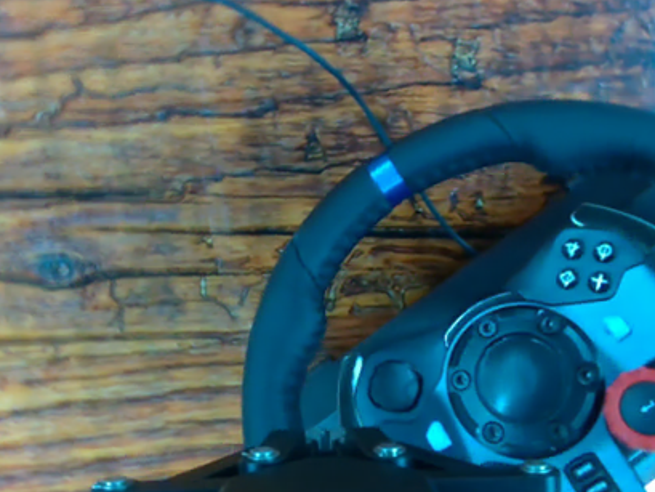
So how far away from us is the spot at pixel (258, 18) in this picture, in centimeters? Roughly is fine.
The camera is 43 centimeters from the spot at pixel (258, 18).
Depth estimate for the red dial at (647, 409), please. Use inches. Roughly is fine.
The camera is 12 inches from the red dial at (647, 409).
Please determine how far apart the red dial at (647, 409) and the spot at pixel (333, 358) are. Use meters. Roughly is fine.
Best guess: 0.24 meters.
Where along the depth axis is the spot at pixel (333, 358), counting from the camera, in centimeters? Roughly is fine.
Approximately 50 centimeters.
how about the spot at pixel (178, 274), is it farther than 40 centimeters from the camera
Yes
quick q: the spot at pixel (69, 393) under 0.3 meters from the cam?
No
